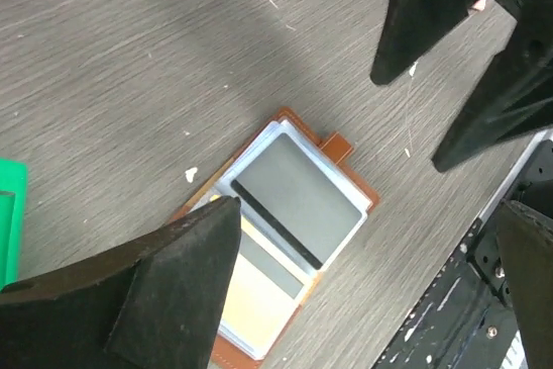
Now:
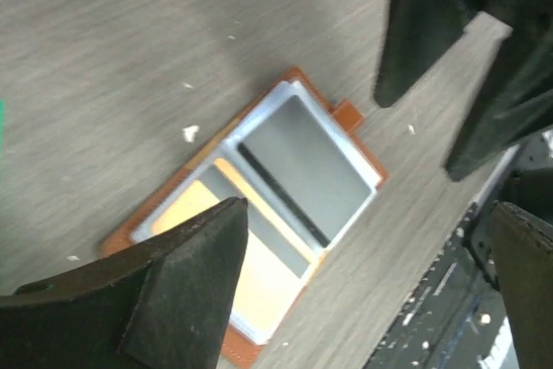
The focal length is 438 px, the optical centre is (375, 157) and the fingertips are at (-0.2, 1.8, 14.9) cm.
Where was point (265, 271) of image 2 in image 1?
[259, 293]
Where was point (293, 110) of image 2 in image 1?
[283, 147]
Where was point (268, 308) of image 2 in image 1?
[264, 327]
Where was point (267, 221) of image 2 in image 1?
[261, 248]
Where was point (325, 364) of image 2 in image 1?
out of view
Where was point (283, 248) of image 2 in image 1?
[276, 271]
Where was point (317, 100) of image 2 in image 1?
[306, 136]
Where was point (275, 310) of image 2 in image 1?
[271, 328]
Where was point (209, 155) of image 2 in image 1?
[206, 192]
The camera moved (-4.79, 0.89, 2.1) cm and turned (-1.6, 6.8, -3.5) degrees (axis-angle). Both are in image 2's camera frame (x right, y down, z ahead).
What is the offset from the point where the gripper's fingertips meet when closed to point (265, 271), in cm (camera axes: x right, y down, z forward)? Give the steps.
Match in image 1: (259, 293)
Lens distortion: small
With the camera's turn undone = (259, 293) rotated by (1.6, -6.8, 3.5) degrees = (194, 276)
Disparity in x = 194 − 265 = -71 px
Pixels from centre = 194 − 375 = -181 px
Depth = (focal length × move right − pixels from centre × move ahead) ÷ disparity = (438 × (-4.79) − (-181) × 2.1) ÷ (-71) = (-2098.02 − (-380.1)) ÷ (-71) = -1717.92 ÷ (-71) = 24.2 cm
Right of the camera = (x − centre x) × depth ÷ focal length = (265 − 375) × 24.2 ÷ 438 = -6.1 cm
Down from the camera = (y − centre y) × depth ÷ focal length = (271 − 157) × 24.2 ÷ 438 = 6.3 cm
Offset = (right, down, depth) − fingertips = (-6.1, 6.3, 24.2) − (-0.2, 1.8, 14.9) = (-5.9, 4.5, 9.3) cm
Between the fingers? no
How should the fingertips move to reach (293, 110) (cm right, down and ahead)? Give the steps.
Match in image 1: (283, 147)
Lens distortion: small
With the camera's turn undone = (283, 147) rotated by (1.6, -6.8, 3.5) degrees = (228, 127)
Disparity in x = 228 − 293 = -65 px
Pixels from centre = 228 − 375 = -147 px
Depth = (focal length × move right − pixels from centre × move ahead) ÷ disparity = (438 × (-4.79) − (-147) × 2.1) ÷ (-65) = (-2098.02 − (-308.7)) ÷ (-65) = -1789.32 ÷ (-65) = 27.5 cm
Right of the camera = (x − centre x) × depth ÷ focal length = (293 − 375) × 27.5 ÷ 438 = -5.1 cm
Down from the camera = (y − centre y) × depth ÷ focal length = (110 − 157) × 27.5 ÷ 438 = -3.0 cm
Offset = (right, down, depth) − fingertips = (-5.1, -3.0, 27.5) − (-0.2, 1.8, 14.9) = (-4.9, -4.8, 12.6) cm
Between the fingers? no
